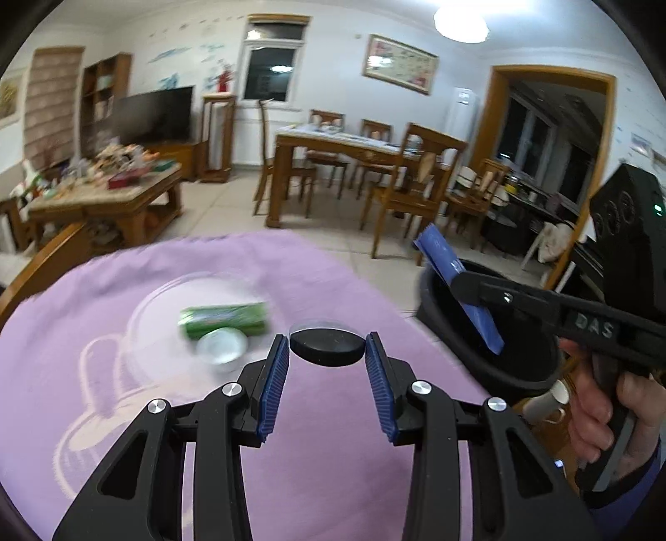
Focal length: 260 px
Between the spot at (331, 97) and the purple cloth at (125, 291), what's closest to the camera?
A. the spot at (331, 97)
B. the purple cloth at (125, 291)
B
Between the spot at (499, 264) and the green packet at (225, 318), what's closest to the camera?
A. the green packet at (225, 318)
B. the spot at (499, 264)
A
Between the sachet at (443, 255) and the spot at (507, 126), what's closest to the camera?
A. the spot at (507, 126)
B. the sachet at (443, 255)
B
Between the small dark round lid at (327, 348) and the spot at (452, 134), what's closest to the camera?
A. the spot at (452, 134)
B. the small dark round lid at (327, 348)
B
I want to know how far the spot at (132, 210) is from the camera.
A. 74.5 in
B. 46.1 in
B
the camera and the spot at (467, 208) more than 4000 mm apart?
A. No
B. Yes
A
